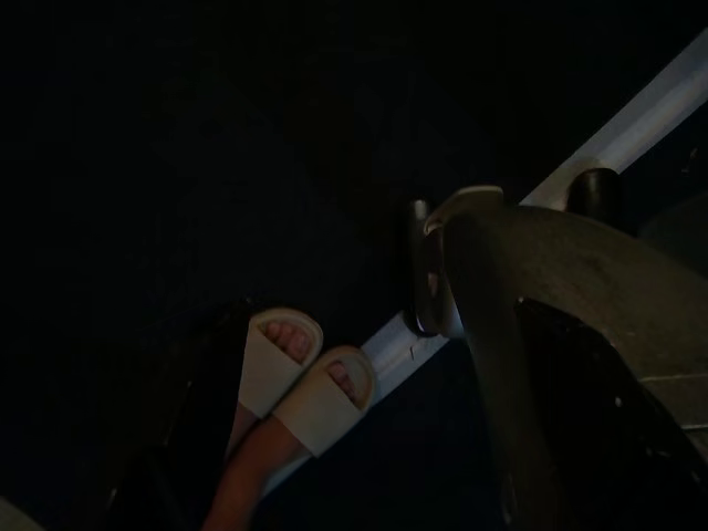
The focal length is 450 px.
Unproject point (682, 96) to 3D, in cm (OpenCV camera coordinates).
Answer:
(41.9, -21.6, 58.3)

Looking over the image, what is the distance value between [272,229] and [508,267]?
17.55 inches

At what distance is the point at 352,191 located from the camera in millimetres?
589

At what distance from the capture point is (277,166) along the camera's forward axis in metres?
0.58

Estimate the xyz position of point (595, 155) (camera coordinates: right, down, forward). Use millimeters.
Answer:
(310, -142, 588)

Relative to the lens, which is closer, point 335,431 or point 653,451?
point 653,451

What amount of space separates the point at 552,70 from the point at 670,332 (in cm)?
53.3

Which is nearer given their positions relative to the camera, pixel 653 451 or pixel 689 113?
pixel 653 451

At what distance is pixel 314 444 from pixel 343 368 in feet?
0.34

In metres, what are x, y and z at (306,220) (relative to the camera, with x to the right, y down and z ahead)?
(-0.068, -0.056, 0.594)

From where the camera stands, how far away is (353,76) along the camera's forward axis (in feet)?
1.85

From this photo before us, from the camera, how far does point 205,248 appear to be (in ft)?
1.94

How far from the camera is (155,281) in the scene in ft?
1.96

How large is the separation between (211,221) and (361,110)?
24.1 centimetres

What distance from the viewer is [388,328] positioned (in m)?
0.62

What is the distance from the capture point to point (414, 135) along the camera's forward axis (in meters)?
0.58

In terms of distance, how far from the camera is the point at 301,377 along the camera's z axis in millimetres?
608

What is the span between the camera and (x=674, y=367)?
0.328 ft

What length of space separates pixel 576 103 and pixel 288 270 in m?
0.43

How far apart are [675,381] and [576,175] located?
56.0cm
